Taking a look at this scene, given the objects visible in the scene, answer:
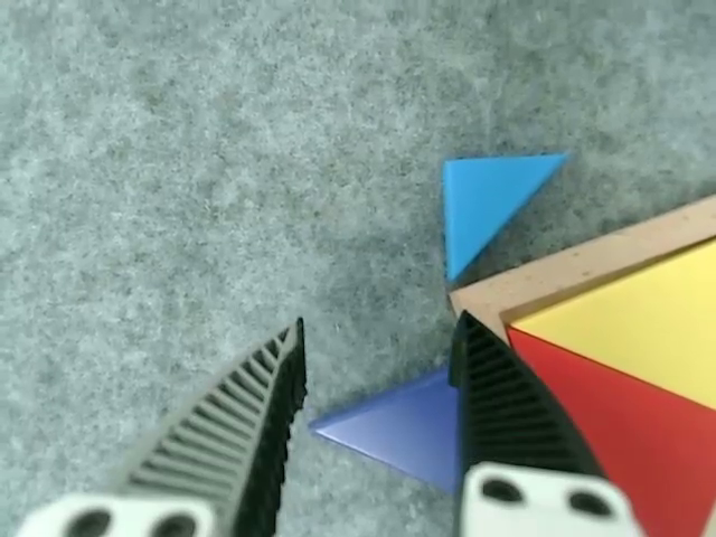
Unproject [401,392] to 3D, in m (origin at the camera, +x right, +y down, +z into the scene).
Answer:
(0.012, 0.034, 0.146)

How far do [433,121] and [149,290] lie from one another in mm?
105

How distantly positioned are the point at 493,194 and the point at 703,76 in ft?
0.251

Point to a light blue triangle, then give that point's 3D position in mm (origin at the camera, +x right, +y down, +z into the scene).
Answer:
(486, 198), at (36, -21, 143)

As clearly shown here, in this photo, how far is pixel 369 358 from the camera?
0.157 meters

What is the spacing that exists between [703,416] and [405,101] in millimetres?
122

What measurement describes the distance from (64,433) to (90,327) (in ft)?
0.116

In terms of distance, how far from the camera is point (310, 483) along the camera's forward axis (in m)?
0.157

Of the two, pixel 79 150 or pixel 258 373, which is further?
pixel 79 150

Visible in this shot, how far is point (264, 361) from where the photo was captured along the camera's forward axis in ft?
0.378

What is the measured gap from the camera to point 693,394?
135 mm

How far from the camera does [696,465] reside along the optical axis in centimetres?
13.4

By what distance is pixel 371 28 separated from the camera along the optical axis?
6.34 inches

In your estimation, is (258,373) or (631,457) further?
(631,457)

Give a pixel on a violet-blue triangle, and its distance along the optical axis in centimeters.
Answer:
[401,432], 14.5 centimeters

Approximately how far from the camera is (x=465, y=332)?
0.118 meters

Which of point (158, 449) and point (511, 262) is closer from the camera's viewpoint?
point (158, 449)

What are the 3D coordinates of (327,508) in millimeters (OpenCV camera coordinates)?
(-10, 72, 156)

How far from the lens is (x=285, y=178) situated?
0.531ft
